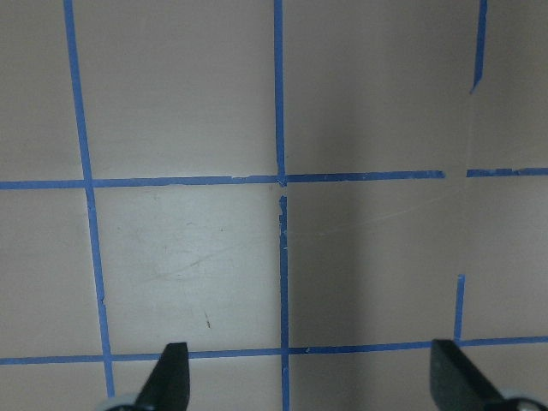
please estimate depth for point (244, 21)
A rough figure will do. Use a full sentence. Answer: The distance from the camera to point (244, 21) is 0.46 metres.
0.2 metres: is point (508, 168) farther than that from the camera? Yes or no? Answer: Yes
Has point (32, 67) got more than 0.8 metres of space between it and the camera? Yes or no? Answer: No
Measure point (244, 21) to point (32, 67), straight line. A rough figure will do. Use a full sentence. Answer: The real-world distance between point (244, 21) and point (32, 67) is approximately 0.25 metres.
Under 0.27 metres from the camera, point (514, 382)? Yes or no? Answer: No
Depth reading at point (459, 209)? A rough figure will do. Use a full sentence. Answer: In this image, the depth of point (459, 209) is roughly 0.52 metres.
